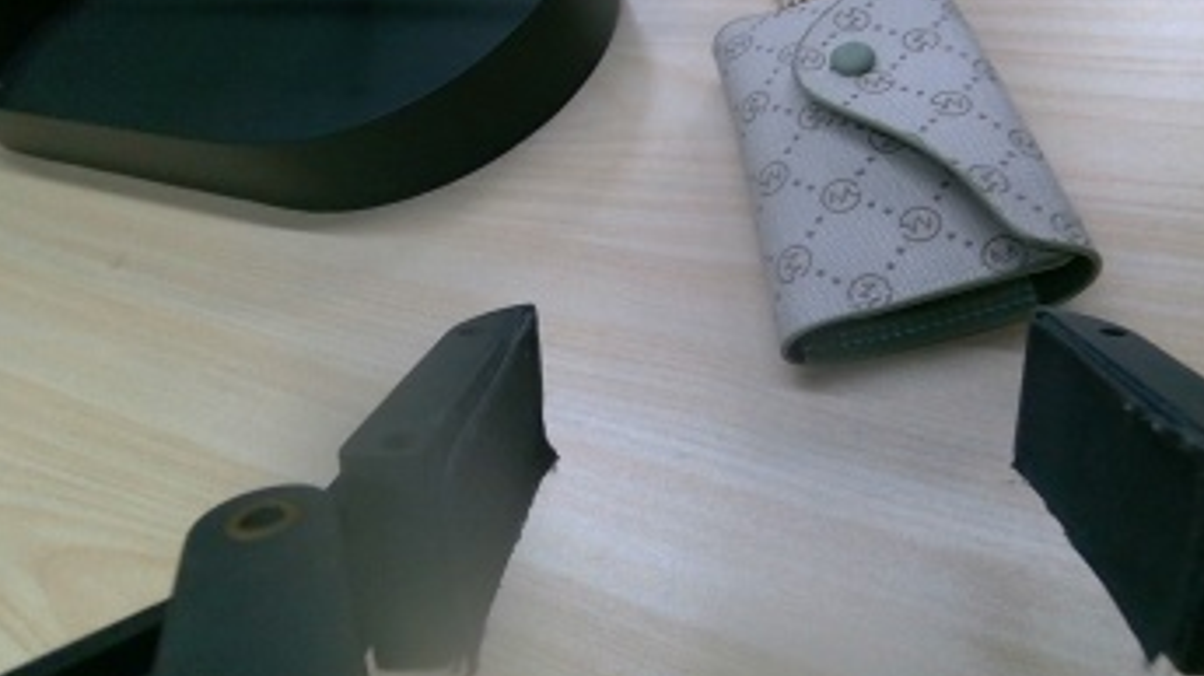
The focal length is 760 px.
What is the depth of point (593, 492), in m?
0.160
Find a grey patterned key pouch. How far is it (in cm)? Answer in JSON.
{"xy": [918, 222], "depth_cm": 15.4}
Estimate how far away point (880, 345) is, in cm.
16.0
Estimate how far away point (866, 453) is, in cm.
15.2
